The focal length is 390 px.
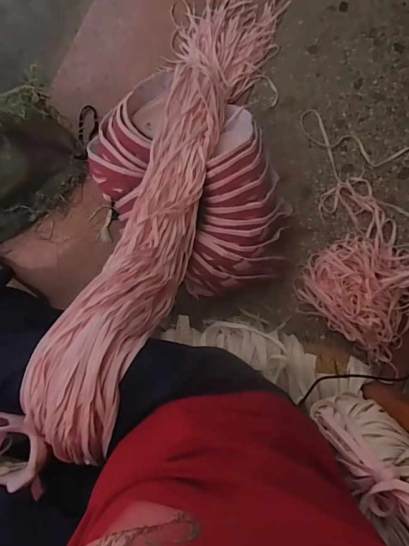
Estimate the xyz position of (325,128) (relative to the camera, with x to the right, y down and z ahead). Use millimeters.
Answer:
(312, -375, 992)

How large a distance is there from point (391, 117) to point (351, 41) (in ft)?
0.823

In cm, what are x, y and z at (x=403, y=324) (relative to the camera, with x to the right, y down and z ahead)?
(45.7, 11.7, 91.7)

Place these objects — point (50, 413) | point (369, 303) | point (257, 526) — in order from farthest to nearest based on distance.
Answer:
point (369, 303) → point (50, 413) → point (257, 526)

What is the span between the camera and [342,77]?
102.5 centimetres

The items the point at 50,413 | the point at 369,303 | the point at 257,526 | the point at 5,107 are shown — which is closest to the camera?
the point at 257,526

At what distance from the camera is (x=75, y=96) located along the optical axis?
101.2cm

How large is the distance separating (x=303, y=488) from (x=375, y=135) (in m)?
0.941

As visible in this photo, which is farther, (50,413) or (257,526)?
(50,413)

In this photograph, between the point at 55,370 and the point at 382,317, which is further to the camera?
the point at 382,317

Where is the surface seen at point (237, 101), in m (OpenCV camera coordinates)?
(0.086, -0.458, 1.011)

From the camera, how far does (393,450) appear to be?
15.88 inches

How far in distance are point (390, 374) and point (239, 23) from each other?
98.9cm

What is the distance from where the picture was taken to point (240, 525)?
0.807 ft

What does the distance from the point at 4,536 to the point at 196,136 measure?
0.757 m

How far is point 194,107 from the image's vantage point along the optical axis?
87.7 centimetres

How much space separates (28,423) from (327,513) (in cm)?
37.5

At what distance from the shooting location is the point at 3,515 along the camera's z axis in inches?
19.77

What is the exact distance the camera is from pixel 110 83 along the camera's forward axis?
3.383ft

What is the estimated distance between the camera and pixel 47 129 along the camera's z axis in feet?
2.869

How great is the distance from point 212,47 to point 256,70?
0.438 feet

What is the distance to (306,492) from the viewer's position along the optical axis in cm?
29.3

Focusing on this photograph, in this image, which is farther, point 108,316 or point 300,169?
point 300,169
